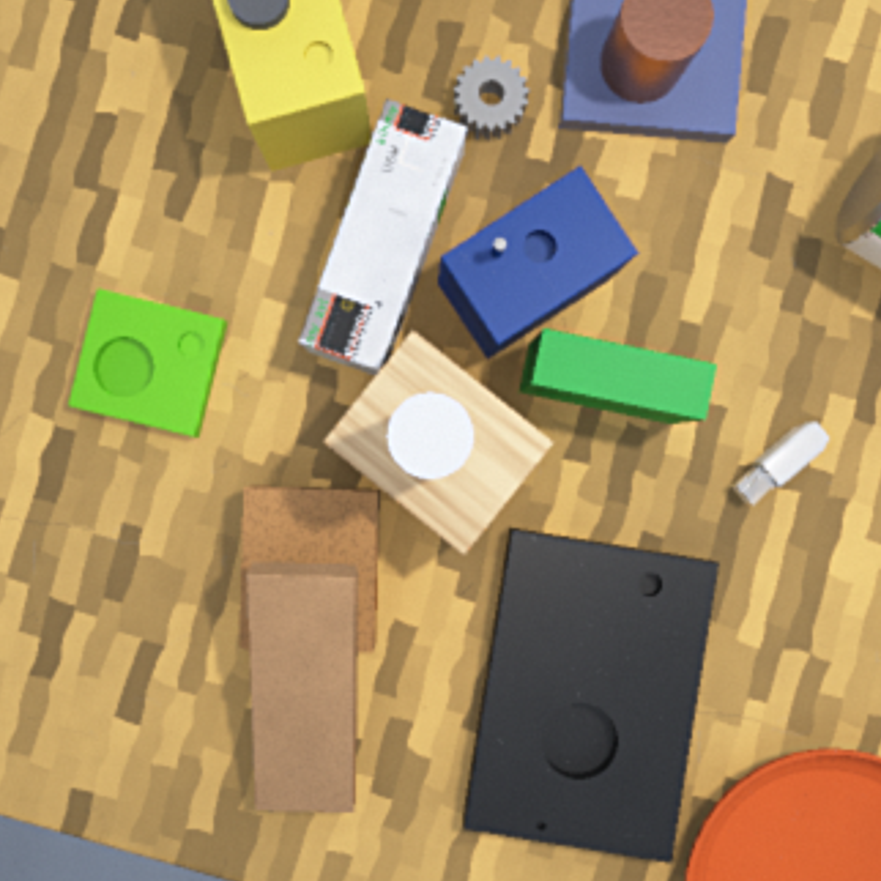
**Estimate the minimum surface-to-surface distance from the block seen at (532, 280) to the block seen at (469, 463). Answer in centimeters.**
1.7

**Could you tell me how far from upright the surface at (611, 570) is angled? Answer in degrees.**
90

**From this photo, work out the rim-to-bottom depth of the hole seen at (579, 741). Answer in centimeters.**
0.9

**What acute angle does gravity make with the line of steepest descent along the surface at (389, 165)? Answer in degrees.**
90

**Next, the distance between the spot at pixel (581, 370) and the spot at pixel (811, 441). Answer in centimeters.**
12.5

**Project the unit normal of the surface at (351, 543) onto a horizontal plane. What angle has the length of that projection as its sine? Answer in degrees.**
0

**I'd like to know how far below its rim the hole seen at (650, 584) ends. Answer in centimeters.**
0.6

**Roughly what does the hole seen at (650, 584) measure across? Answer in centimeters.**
1.1

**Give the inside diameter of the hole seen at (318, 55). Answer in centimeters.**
1.2

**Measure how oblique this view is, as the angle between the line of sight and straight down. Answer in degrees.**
2

